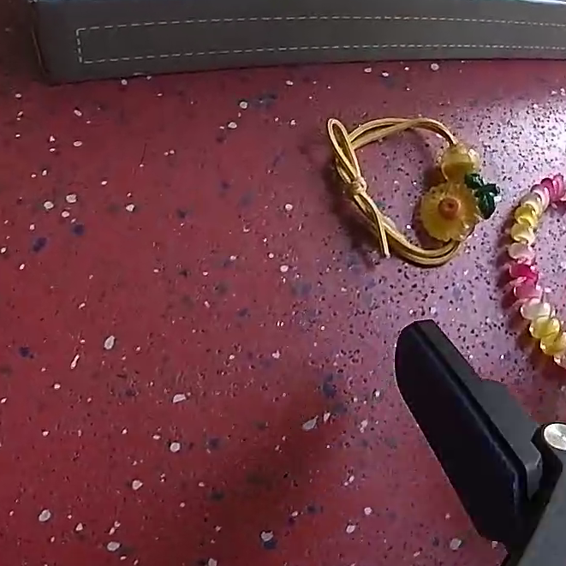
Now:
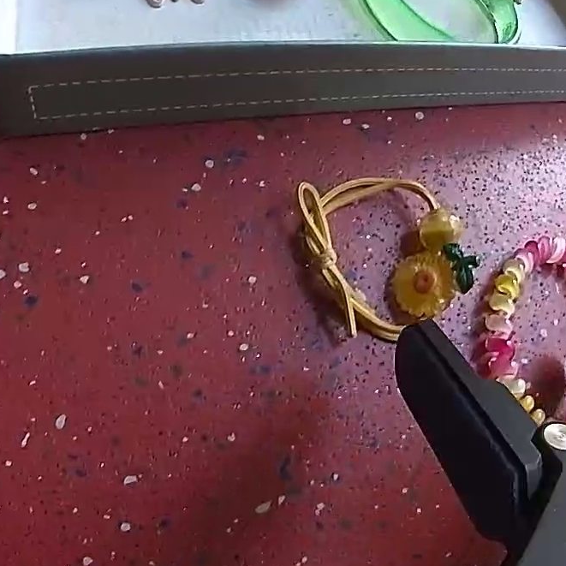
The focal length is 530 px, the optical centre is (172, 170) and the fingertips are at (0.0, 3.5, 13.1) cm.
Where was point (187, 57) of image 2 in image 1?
[223, 1]
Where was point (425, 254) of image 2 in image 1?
[447, 185]
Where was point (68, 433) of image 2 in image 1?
[117, 353]
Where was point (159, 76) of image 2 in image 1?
[198, 19]
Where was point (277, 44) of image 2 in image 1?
out of view
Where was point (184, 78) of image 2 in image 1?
[220, 22]
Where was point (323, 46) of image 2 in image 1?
out of view
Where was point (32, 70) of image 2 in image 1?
[80, 12]
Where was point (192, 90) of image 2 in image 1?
[226, 34]
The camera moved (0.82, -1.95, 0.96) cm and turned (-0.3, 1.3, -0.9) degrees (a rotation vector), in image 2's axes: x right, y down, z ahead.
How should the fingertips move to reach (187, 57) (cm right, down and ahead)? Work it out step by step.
Match in image 1: (223, 1)
Lens distortion: too large to triangulate
Depth ≈ 13.6 cm
Right of the camera = (x - centre x) × depth / focal length = (187 - 172) × 13.6 / 530 = 0.4 cm
Down from the camera = (y - centre y) × depth / focal length = (57 - 170) × 13.6 / 530 = -2.9 cm
Offset = (right, down, depth) - fingertips = (0.4, -2.9, 13.6) - (0.0, 3.5, 13.1) = (0.4, -6.4, 0.5) cm
Between the fingers? no
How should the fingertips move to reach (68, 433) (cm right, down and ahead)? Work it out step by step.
Match in image 1: (117, 353)
Lens distortion: too large to triangulate
Depth ≈ 11.7 cm
Right of the camera ≈ -2.6 cm
Down from the camera ≈ 6.5 cm
Offset = (right, down, depth) - fingertips = (-2.6, 6.5, 11.7) - (0.0, 3.5, 13.1) = (-2.6, 3.0, -1.4) cm
Between the fingers? no
